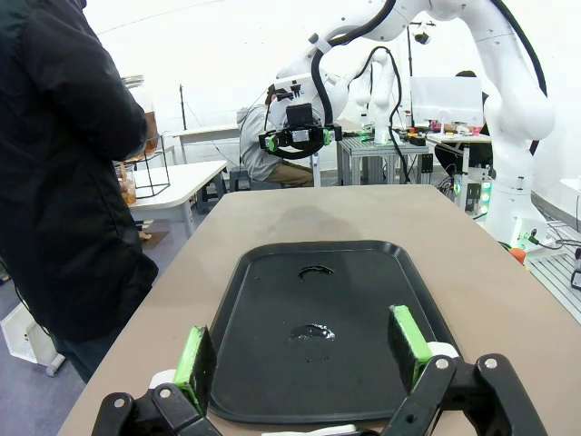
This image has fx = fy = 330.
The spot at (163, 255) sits two hundred fifty-eight centimetres from the camera.
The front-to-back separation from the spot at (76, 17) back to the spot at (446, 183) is two hundred twenty-nine centimetres.
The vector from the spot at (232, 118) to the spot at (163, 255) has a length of two hundred eleven centimetres.
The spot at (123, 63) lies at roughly three hundred seventy-two centimetres from the camera.
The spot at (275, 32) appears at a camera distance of three hundred fifty-two centimetres.
